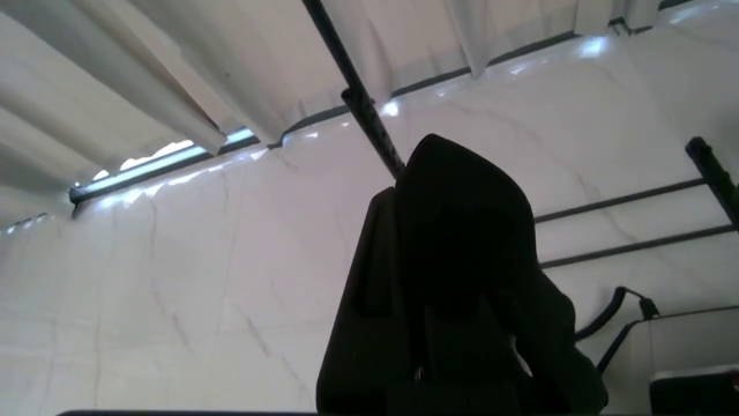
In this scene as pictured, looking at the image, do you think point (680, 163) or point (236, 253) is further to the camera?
point (236, 253)

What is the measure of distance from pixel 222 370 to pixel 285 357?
26.1 centimetres

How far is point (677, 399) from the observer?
2.034 feet

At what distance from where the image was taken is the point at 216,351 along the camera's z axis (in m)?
1.334

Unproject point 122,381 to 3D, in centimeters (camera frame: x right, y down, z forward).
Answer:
(-96.4, 67.6, 143.9)

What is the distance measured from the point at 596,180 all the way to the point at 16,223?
320.5 centimetres

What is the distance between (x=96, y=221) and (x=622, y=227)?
245.4 cm

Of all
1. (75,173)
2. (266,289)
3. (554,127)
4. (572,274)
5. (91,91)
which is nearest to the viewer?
(572,274)

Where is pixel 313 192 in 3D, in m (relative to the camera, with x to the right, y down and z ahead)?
(-0.223, -0.071, 1.529)

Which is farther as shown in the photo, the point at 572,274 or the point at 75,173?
the point at 75,173

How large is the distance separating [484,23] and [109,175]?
2.101 m

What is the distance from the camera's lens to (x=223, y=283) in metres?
1.481

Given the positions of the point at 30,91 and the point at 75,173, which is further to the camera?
the point at 75,173

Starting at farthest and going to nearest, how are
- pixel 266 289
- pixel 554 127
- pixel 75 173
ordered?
pixel 75 173
pixel 266 289
pixel 554 127

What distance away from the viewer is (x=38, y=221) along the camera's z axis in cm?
227.5

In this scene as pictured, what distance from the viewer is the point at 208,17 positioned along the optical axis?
1290 mm

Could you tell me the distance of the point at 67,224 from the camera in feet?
7.030

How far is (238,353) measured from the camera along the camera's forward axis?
4.253ft

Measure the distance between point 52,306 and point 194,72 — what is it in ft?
4.878

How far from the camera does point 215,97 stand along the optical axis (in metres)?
1.539

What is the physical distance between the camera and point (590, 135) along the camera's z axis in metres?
1.175

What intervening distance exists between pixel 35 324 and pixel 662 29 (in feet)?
9.869

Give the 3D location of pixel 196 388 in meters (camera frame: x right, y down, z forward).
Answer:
(-0.600, 0.627, 1.289)
